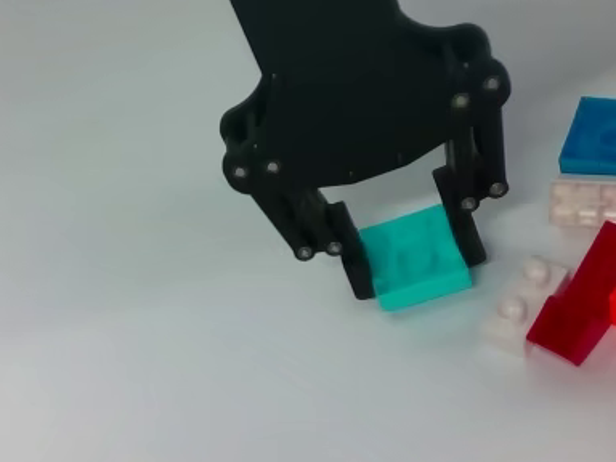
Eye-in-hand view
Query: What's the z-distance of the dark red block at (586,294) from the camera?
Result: ~31.0 centimetres
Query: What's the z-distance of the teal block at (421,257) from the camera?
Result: ~33.7 centimetres
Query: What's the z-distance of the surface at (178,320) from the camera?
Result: ~36.3 centimetres
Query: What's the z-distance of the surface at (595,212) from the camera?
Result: ~33.3 centimetres
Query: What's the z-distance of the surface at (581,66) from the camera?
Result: ~38.1 centimetres
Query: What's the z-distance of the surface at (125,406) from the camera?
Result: ~34.6 centimetres
